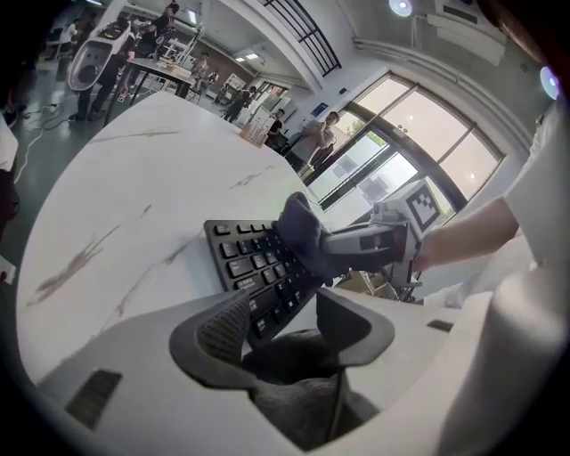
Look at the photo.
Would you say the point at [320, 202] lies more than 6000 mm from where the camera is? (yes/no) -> no
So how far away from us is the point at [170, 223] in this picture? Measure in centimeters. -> 11.2 cm
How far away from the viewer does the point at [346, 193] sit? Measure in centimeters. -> 271.7 cm
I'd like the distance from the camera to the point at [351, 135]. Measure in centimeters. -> 268.2 cm
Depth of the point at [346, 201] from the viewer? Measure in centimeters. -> 272.9 cm
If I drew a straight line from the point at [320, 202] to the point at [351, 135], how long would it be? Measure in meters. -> 1.841 m
